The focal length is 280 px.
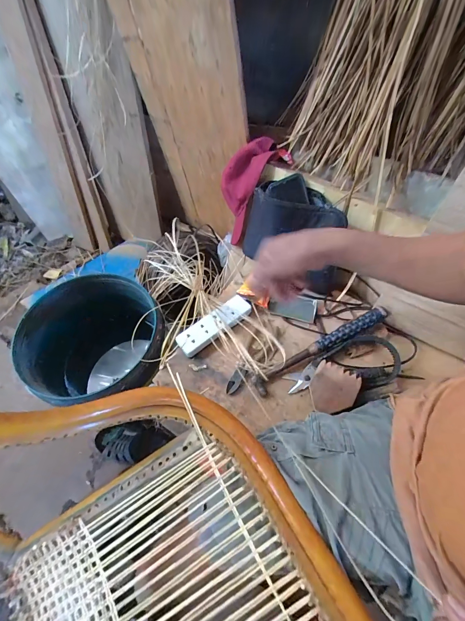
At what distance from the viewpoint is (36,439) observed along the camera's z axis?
0.323 m

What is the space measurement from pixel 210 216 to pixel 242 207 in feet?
1.203

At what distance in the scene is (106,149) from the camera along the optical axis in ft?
3.312

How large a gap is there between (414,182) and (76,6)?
3.046 ft

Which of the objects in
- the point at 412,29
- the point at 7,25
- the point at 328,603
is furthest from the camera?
the point at 7,25

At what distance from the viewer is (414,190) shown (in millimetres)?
599

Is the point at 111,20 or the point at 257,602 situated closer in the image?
the point at 257,602

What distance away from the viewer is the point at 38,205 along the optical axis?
1.293 m

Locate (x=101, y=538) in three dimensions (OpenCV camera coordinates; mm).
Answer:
(-181, 315, 385)

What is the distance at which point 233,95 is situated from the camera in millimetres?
691

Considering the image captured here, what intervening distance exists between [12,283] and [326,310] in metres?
1.372

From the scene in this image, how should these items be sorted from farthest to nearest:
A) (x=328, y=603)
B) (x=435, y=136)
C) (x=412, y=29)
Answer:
1. (x=435, y=136)
2. (x=412, y=29)
3. (x=328, y=603)

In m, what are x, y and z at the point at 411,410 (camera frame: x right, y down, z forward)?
(0.243, 0.135, 0.378)

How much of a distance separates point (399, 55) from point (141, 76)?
64.6 cm

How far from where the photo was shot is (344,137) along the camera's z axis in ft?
2.041

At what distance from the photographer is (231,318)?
1.894 ft

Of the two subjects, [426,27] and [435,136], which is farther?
[435,136]

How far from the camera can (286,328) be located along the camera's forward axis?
1.930 ft

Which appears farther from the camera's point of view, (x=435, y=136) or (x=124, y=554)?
(x=435, y=136)

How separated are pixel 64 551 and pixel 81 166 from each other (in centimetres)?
118.0

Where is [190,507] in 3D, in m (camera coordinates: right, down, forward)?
(-0.058, 0.269, 0.381)

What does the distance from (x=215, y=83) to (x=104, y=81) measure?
1.258 ft

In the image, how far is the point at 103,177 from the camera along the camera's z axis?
1.102m
